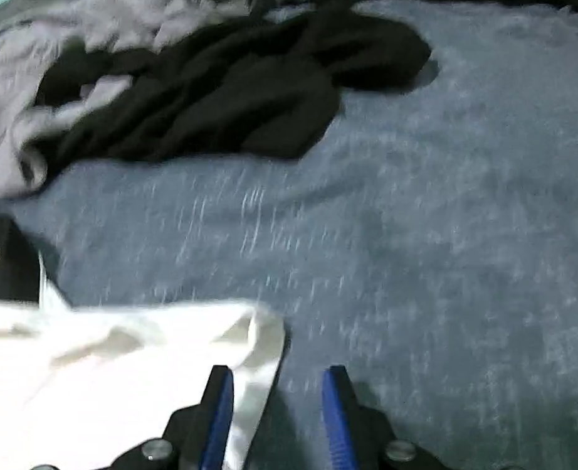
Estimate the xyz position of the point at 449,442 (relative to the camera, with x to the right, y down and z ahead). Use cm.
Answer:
(5.6, 6.9, 11.0)

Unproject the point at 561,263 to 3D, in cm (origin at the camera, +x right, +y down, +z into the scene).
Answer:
(12.9, 1.0, 14.9)

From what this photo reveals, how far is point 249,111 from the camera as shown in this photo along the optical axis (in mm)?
239

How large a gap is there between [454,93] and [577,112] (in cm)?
10.5

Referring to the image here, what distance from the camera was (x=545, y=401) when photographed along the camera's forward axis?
0.110 meters

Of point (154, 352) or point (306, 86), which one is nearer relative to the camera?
point (154, 352)

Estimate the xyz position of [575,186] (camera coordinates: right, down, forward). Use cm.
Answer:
(16.9, -3.4, 18.0)

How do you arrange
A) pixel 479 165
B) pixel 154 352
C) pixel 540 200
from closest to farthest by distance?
pixel 154 352 → pixel 540 200 → pixel 479 165

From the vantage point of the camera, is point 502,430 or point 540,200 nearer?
point 502,430

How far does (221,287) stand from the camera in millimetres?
175

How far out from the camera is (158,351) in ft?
0.463

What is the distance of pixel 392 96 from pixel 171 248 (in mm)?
200

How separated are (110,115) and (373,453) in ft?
0.929

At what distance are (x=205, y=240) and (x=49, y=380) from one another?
10.6 cm

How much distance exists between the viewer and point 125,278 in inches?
7.44

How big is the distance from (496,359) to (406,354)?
0.120 feet

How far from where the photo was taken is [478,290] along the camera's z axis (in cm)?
15.0

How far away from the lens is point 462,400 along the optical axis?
0.119 meters

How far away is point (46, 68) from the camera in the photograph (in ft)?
1.094

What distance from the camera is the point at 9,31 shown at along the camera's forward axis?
427 mm

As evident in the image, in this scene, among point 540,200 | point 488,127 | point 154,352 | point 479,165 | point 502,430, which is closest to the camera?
point 502,430

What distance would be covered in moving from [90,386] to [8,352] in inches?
2.21

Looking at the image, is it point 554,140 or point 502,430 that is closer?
point 502,430
